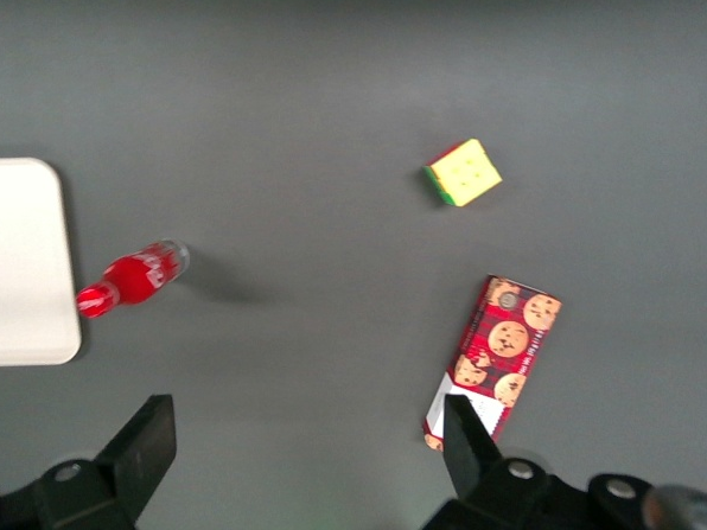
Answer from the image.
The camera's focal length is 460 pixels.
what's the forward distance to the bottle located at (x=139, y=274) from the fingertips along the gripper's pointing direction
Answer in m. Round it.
Roughly 0.31m.

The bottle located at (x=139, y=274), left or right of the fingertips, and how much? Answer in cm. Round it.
19cm to the left.

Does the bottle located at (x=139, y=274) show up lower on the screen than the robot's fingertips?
No.

